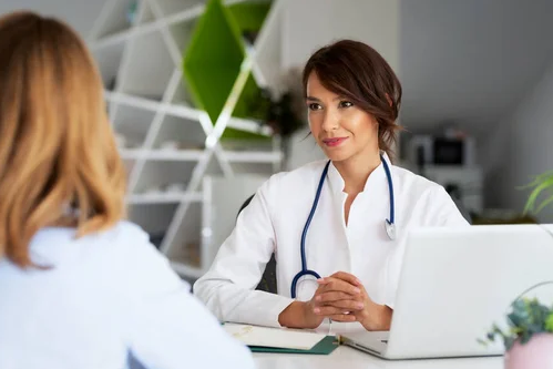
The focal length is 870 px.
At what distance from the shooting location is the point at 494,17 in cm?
789

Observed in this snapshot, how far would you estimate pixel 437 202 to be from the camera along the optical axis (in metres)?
2.25

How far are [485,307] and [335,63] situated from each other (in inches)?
34.7

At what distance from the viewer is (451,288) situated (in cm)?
157

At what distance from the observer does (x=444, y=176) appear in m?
8.74

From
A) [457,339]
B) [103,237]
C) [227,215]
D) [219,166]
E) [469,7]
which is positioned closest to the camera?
[103,237]

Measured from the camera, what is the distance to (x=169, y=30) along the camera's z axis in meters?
6.57

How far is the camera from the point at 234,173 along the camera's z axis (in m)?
6.29

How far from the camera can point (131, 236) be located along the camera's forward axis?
1.21m

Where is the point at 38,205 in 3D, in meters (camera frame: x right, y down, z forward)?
(-0.31, 0.03, 1.13)

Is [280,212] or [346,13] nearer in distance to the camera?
[280,212]

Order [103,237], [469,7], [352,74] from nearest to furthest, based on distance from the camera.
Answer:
[103,237], [352,74], [469,7]

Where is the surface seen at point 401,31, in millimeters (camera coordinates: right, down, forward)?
(1156, -1412, 8055)

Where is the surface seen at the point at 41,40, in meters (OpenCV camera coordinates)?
(-0.31, -0.19, 1.16)

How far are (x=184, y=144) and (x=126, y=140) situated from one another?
22.5 inches

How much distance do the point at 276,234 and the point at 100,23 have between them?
495 centimetres

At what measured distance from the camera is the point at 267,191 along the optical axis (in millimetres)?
2344

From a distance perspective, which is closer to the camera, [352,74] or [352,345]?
[352,345]

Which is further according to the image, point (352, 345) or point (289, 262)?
point (289, 262)

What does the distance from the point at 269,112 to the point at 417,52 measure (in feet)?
10.5

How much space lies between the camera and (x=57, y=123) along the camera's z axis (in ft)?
3.73

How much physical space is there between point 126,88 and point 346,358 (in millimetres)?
5419

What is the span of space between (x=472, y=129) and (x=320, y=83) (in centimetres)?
729
